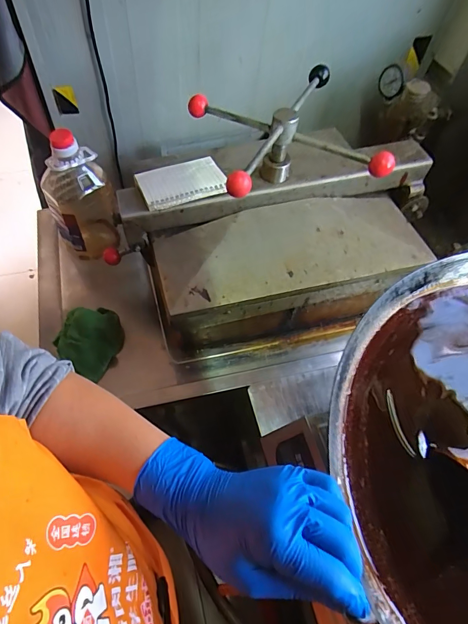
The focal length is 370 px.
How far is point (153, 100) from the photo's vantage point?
3.379ft

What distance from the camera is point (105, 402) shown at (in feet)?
1.054

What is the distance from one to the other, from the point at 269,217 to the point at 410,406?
0.386 meters

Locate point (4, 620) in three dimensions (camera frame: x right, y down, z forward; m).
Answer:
(-0.125, 0.167, 0.173)

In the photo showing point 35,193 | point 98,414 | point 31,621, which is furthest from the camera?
point 35,193

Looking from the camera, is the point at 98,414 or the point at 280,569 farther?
the point at 98,414

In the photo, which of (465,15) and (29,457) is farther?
(465,15)

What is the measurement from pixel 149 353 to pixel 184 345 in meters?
0.072

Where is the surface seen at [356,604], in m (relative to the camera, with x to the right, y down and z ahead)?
(0.071, 0.183, 0.236)

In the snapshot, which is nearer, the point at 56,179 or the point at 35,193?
the point at 56,179

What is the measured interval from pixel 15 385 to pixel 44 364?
0.037m

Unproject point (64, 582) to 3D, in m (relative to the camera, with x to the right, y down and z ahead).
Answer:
(-0.116, 0.182, 0.222)

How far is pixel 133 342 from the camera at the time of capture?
72.7cm

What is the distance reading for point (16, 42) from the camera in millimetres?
700

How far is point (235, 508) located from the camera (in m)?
0.254

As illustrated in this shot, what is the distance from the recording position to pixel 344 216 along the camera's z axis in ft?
2.239

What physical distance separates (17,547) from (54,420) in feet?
0.358

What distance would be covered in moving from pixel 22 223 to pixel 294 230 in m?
2.309

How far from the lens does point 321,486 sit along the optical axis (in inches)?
10.93

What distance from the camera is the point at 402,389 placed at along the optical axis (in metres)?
0.405

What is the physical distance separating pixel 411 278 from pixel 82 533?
0.411m

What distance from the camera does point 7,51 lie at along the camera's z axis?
73.3 centimetres

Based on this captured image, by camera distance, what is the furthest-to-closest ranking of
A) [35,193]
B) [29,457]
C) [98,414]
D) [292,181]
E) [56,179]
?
1. [35,193]
2. [56,179]
3. [292,181]
4. [98,414]
5. [29,457]
